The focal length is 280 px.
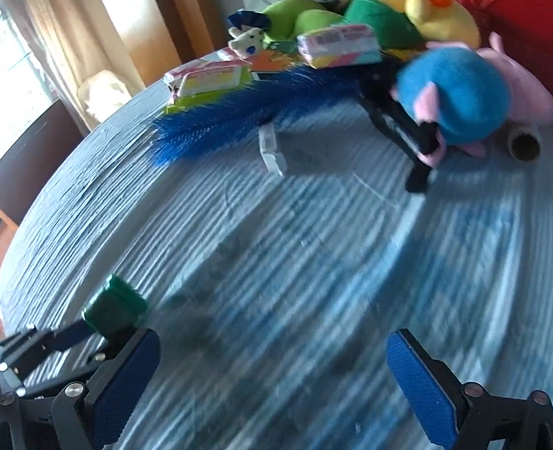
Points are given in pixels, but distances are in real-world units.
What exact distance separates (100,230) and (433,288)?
34.2 cm

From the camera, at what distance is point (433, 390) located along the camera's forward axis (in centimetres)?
6.6

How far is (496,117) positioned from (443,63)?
0.220 ft

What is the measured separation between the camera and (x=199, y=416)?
14.2cm

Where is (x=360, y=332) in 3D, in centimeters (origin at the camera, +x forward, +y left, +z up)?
(15.9, -5.3, -6.7)

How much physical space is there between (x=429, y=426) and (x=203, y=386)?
0.467ft

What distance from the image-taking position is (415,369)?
0.080 metres

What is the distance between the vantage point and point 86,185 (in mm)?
364

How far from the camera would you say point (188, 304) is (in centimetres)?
19.9

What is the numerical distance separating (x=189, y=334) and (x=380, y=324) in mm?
133

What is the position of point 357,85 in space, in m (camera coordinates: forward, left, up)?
(0.286, -0.093, 0.165)

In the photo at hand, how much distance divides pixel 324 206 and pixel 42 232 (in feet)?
1.407

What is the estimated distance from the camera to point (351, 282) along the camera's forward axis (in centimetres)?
18.3

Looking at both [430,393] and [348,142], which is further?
[348,142]

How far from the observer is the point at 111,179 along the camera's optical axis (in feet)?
1.143

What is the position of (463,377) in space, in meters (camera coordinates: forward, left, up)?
(0.121, -0.115, -0.090)

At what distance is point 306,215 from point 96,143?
0.479 meters

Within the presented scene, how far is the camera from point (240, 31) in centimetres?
35.9

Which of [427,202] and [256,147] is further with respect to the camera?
[256,147]

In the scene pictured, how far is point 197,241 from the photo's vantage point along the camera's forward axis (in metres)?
0.237

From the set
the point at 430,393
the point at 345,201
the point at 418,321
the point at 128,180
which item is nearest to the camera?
the point at 430,393

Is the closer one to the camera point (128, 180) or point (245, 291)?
point (245, 291)

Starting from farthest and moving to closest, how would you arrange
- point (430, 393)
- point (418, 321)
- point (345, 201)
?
point (345, 201) > point (418, 321) > point (430, 393)
